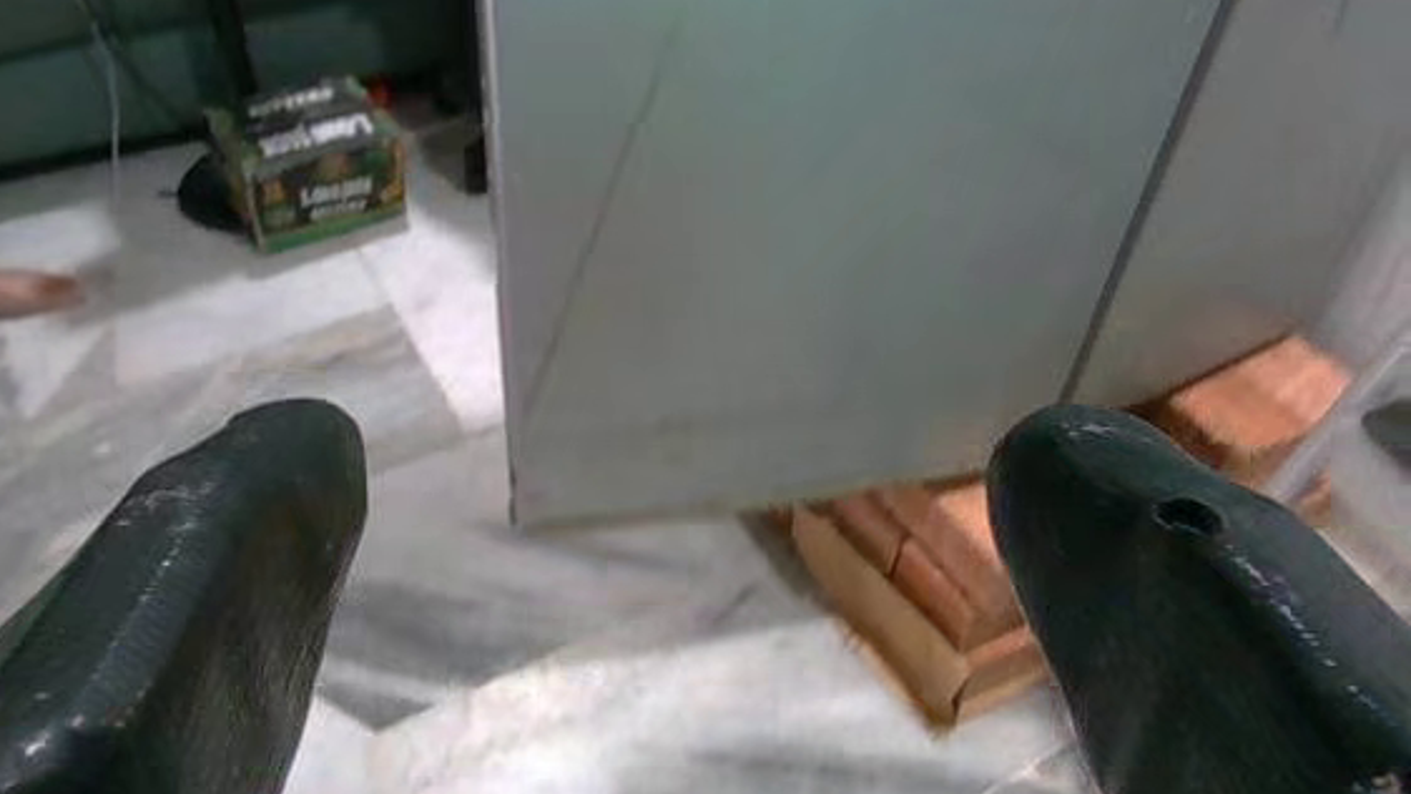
(1) Planning a pinch grasp: is the small green box located at (315, 154) narrower than the 0.1 m finger gap?
a: Yes
b: No
Solution: b
(2) What depth would a depth sensor at the camera report for the small green box located at (315, 154)?
a: 0.9 m
b: 1.4 m
c: 2.2 m
Solution: b
